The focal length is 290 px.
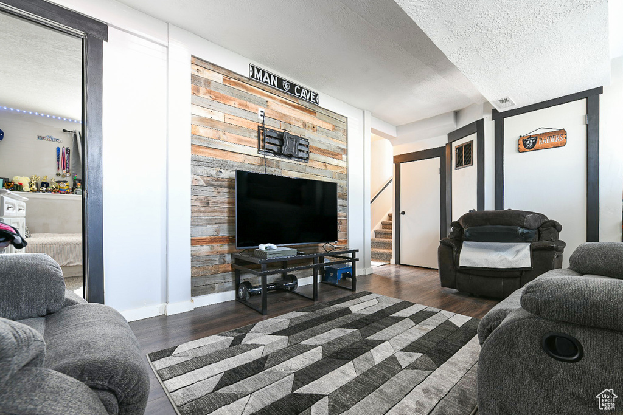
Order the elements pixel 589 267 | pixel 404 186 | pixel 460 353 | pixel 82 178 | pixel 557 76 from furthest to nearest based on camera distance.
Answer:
pixel 404 186 > pixel 557 76 > pixel 82 178 > pixel 460 353 > pixel 589 267

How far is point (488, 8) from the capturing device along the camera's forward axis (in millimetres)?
1978

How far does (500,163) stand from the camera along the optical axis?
4133 mm

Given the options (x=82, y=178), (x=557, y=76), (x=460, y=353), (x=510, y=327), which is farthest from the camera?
(x=557, y=76)

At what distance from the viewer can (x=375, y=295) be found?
10.4 feet

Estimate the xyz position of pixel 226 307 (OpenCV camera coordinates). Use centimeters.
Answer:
(-83, 97, 279)

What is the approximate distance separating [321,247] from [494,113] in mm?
3218

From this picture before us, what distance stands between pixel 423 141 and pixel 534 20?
10.9 feet

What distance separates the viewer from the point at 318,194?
358 cm

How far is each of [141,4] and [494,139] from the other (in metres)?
4.55

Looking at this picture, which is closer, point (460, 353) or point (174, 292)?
point (460, 353)

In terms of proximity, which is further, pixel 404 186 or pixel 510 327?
pixel 404 186

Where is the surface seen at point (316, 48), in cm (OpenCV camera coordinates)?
(5, -165, 297)

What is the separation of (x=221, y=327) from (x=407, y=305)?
173 centimetres

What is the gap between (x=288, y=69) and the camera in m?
3.39

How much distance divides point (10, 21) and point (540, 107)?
17.7ft

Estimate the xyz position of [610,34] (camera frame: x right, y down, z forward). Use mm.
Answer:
(2789, -1612, 2668)

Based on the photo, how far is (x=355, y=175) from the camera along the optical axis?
4449mm

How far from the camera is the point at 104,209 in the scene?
7.48 feet

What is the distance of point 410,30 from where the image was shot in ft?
8.31

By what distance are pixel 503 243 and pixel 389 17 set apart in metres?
2.52

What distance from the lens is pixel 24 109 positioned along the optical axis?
203cm

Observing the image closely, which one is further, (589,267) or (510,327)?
(589,267)
